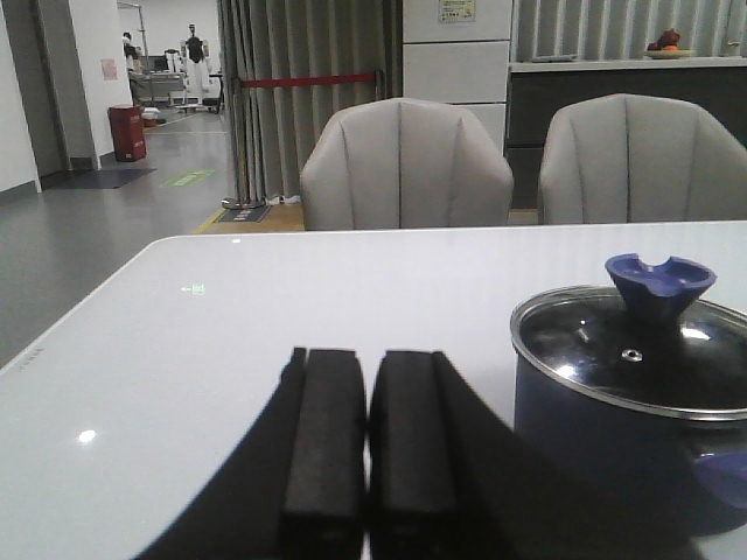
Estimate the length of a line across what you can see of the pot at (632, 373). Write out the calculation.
True size ≈ 14.9 cm
Opposite edges: (629, 254), (629, 501)
Size in the image = 501 − 254 = 247 px
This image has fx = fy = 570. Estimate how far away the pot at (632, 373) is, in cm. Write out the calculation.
Depth = focal length × true size / size in the image = 570 × 14.9 / 247 = 34.4 cm
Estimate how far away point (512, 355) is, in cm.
53.0
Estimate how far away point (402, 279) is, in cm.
71.5
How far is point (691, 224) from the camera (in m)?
0.904
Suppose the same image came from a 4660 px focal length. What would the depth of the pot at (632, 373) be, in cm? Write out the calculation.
Depth = focal length × true size / size in the image = 4660 × 14.9 / 247 = 281.1 cm
